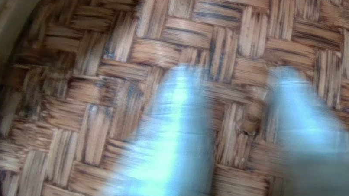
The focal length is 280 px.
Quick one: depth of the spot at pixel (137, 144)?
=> 12.7 centimeters.
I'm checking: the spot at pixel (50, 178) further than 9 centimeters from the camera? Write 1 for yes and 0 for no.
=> 1
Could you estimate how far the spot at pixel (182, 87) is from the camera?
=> 12.6 centimeters.
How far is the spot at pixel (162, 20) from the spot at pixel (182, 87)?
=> 3.5 centimeters.
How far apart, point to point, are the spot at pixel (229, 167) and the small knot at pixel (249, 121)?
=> 2.2 centimeters.
